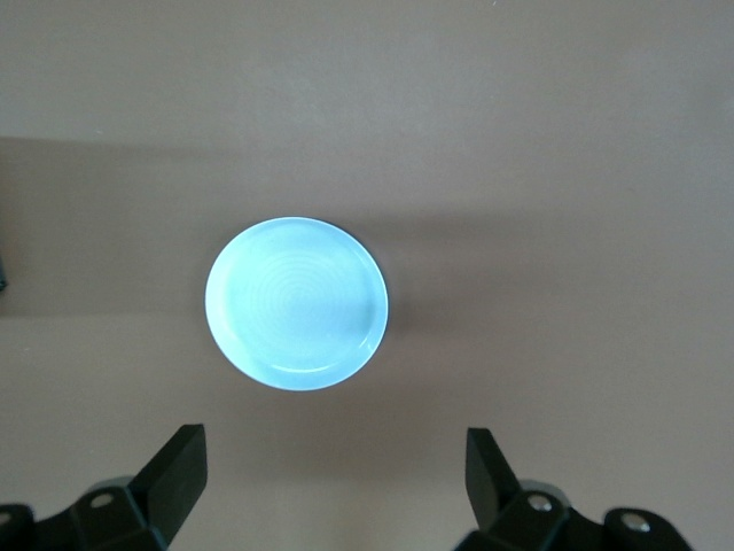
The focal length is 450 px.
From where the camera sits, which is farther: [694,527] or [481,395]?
[694,527]

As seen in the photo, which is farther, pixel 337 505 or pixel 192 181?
pixel 337 505

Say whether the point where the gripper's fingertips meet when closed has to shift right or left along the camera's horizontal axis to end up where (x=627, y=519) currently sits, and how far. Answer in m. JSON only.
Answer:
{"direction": "right", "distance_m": 0.068}

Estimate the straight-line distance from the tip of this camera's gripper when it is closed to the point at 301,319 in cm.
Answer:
31.4

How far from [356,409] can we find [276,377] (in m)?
0.096

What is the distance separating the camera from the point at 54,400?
49.7cm

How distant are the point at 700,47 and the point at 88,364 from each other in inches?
27.26

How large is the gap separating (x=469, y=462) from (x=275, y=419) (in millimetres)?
397

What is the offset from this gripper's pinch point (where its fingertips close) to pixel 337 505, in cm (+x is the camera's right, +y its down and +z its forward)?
(-2.8, 21.5, 36.7)

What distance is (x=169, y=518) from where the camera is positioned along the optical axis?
0.400 feet

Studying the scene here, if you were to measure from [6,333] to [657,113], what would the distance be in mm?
707

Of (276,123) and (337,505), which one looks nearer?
(276,123)

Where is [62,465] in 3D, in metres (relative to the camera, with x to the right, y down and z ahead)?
(-0.362, 0.222, 0.518)

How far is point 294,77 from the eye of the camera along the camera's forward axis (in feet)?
1.357

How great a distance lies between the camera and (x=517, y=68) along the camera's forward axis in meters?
0.411

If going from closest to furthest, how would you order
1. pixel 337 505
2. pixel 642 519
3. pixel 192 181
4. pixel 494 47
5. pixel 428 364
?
pixel 642 519, pixel 494 47, pixel 192 181, pixel 428 364, pixel 337 505

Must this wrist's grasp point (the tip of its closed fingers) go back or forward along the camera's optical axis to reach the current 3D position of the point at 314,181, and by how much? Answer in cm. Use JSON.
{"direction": "forward", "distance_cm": 27.4}

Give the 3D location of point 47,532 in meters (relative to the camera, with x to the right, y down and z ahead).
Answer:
(-0.074, 0.059, 0.102)

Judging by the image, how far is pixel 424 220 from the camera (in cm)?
44.6

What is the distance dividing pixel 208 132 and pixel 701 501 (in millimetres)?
695

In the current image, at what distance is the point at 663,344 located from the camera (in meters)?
0.478

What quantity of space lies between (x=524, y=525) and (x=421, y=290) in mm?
370

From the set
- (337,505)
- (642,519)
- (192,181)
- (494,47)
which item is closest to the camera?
(642,519)

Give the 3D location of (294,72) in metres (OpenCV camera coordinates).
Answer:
(-0.071, -0.191, 0.412)

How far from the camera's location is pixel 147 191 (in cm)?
44.0

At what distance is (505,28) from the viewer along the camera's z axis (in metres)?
0.402

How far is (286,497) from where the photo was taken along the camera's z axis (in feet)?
1.733
